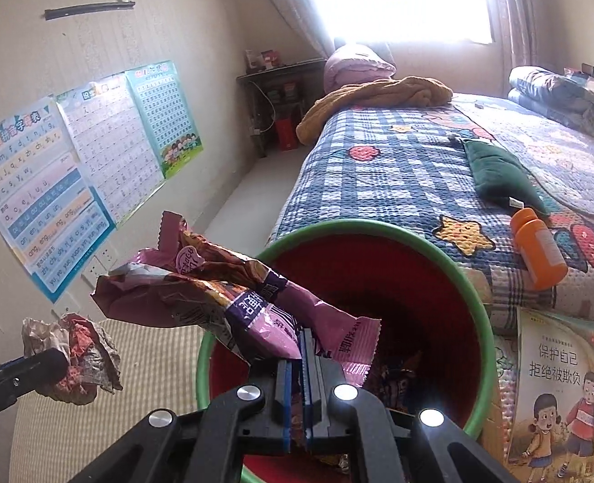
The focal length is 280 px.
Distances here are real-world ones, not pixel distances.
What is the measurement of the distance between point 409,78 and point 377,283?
3.910 feet

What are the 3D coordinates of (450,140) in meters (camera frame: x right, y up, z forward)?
(0.443, 0.303, 0.687)

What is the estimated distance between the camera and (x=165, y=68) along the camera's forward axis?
115.1 cm

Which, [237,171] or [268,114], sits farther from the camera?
[268,114]

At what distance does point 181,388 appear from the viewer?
0.297 meters

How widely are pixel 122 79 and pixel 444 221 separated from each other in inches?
50.95

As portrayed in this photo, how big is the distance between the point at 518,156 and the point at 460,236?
51.9 cm

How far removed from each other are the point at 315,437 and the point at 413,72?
105.74 inches

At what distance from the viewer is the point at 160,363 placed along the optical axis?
1.094ft

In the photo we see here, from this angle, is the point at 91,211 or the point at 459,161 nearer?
the point at 459,161

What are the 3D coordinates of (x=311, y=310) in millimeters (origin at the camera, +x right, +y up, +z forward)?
(7, -32, 126)

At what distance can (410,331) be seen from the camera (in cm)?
30.8

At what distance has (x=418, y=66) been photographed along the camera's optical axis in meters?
1.941

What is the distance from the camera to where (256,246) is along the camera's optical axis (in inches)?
51.41

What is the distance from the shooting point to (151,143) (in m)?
1.120

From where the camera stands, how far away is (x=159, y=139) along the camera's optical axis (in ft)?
3.844

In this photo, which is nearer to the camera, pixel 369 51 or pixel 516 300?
pixel 516 300
